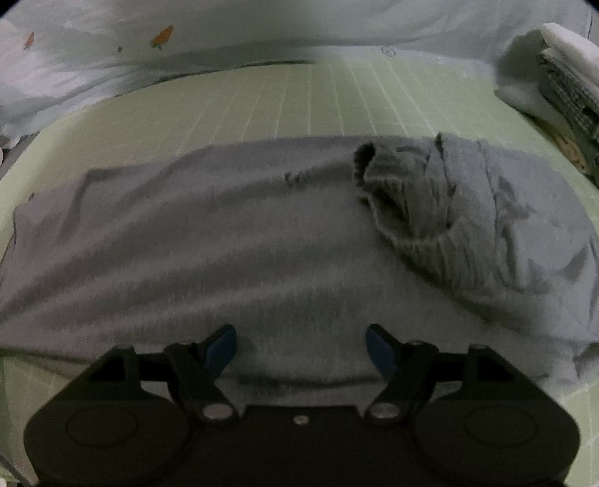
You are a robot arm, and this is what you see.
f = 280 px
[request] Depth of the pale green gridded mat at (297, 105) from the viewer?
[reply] Approximately 354 mm
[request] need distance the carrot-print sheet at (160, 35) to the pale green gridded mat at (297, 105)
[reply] Approximately 356 mm
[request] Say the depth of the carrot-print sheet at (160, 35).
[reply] Approximately 396 mm
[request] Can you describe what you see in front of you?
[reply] A dark grey piece of fabric, possibly a garment, is spread over a pale green surface with a grid of light lines, and its right part is bunched and folded over. Behind it is a whitish sheet with small orange motifs, and a stack of folded cloth sits at the right edge. My two black gripper fingers show along the bottom.
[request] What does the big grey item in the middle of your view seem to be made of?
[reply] Soft, fuzzy fabric
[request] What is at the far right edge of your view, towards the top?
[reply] A stack of folded cloth
